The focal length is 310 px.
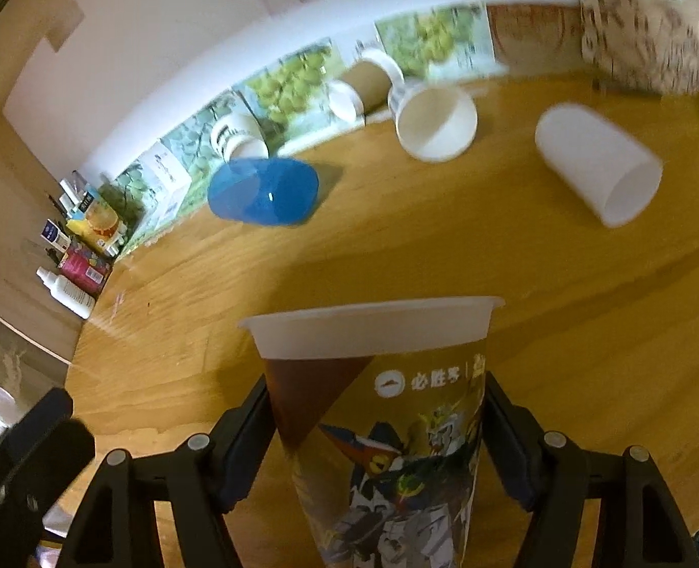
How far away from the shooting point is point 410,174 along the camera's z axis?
0.849ft

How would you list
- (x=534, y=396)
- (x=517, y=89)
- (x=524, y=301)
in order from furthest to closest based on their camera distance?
(x=517, y=89) > (x=524, y=301) > (x=534, y=396)

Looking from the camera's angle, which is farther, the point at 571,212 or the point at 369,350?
the point at 571,212

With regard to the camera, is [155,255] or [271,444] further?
[155,255]

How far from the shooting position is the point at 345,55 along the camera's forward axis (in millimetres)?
340

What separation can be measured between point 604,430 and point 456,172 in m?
0.218

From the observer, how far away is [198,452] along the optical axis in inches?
2.66

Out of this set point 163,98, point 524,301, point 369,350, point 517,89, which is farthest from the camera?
point 163,98

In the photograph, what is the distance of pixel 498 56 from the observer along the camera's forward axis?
329mm

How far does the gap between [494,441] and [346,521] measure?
0.050 m

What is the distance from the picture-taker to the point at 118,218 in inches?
17.83

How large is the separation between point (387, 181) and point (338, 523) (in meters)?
0.252

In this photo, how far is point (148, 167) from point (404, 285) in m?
0.492

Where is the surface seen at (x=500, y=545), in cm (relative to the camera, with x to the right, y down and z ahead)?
(7.0, 12.7, 9.9)

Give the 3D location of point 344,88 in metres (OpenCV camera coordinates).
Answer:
(-0.010, -0.224, 0.311)

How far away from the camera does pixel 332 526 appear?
0.236 feet

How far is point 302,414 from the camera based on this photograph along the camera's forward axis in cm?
7.5

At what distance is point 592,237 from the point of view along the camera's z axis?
163 mm

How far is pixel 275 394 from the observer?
0.274 feet

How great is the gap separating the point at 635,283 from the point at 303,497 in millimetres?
210

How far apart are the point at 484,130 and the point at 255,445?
1.005 ft

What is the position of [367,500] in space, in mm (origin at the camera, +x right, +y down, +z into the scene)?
(3, 55, 67)
